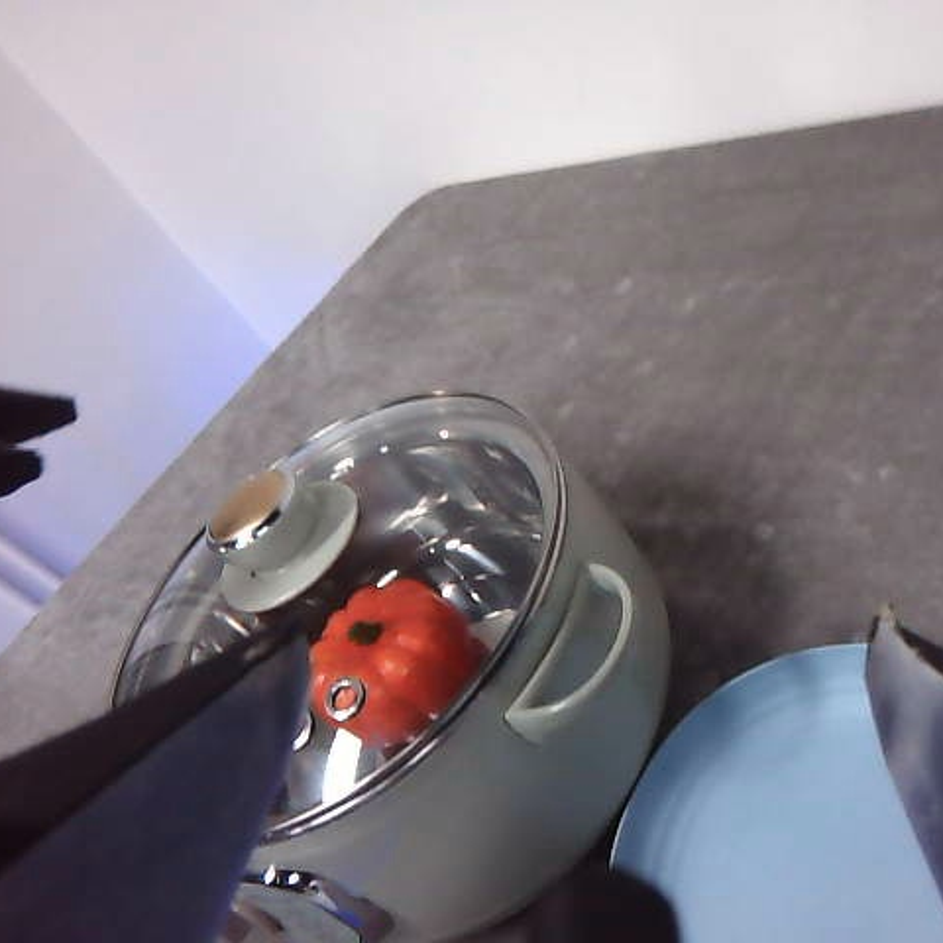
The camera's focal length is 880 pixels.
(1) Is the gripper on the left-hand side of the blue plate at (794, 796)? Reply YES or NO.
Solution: YES
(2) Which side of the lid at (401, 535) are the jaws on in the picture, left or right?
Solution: right
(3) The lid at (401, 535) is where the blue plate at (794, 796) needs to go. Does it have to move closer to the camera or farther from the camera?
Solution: farther
